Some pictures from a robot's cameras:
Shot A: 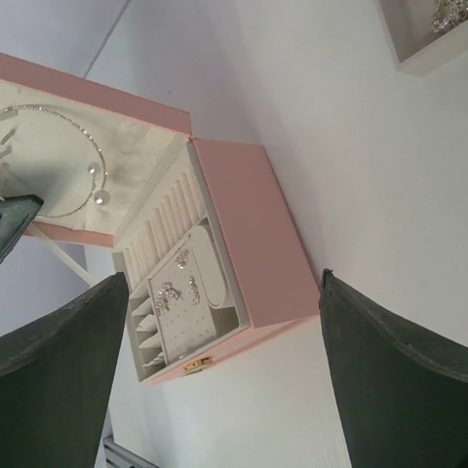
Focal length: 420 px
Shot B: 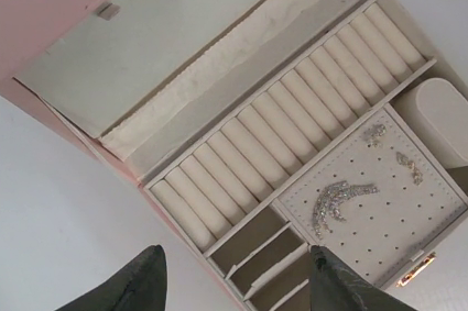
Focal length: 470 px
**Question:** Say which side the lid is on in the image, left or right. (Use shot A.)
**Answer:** left

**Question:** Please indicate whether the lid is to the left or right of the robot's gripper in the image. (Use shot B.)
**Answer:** right

